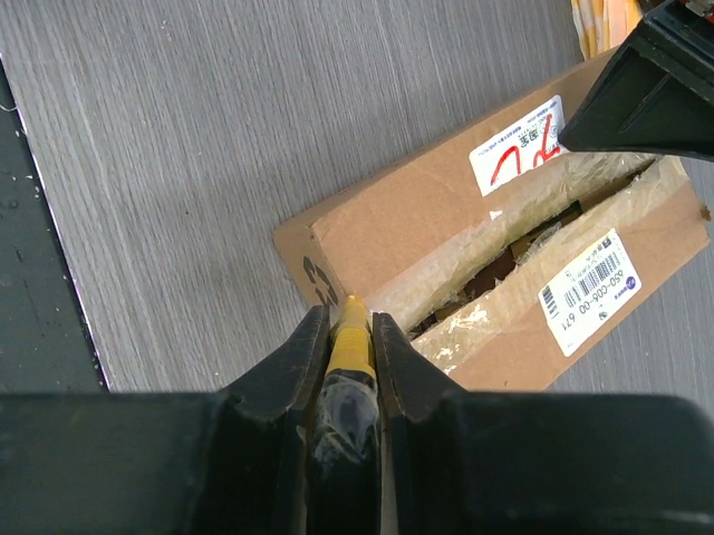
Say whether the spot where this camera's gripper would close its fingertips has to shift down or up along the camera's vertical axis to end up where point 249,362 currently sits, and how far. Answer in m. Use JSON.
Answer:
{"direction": "down", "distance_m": 0.043}

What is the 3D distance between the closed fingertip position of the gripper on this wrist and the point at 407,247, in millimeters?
71

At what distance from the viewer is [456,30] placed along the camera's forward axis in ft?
1.055

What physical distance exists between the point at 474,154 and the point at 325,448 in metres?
0.185

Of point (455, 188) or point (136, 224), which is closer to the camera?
point (455, 188)

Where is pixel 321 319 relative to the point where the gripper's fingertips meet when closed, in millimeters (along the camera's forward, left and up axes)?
(-22, 8, 3)

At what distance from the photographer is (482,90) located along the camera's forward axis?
332 millimetres

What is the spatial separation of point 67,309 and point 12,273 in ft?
0.102

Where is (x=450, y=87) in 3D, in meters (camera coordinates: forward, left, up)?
(0.322, -0.068, 0.133)

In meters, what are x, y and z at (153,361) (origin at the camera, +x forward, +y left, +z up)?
(0.254, 0.120, -0.056)

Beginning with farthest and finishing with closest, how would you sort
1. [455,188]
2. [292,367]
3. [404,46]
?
[404,46], [455,188], [292,367]

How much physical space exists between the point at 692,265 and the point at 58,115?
21.30 inches

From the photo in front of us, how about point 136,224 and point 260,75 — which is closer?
point 136,224

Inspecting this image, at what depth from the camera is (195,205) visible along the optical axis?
0.260 metres

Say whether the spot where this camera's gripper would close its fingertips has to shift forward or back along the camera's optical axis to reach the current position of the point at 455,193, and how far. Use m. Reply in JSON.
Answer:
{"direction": "forward", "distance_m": 0.071}

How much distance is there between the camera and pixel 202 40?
10.13 inches

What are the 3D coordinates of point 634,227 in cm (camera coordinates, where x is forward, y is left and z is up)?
(26.7, -17.0, 2.4)

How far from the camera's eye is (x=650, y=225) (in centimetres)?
27.2

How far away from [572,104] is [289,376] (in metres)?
0.241

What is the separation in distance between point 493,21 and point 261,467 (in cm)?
37.2

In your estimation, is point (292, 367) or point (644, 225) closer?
point (292, 367)

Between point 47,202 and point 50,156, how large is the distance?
0.025 m

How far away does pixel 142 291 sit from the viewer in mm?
251

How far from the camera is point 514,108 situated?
23.1 centimetres

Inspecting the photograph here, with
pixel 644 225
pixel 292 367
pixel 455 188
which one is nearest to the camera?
pixel 292 367

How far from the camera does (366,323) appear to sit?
13.1cm

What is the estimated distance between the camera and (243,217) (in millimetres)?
270
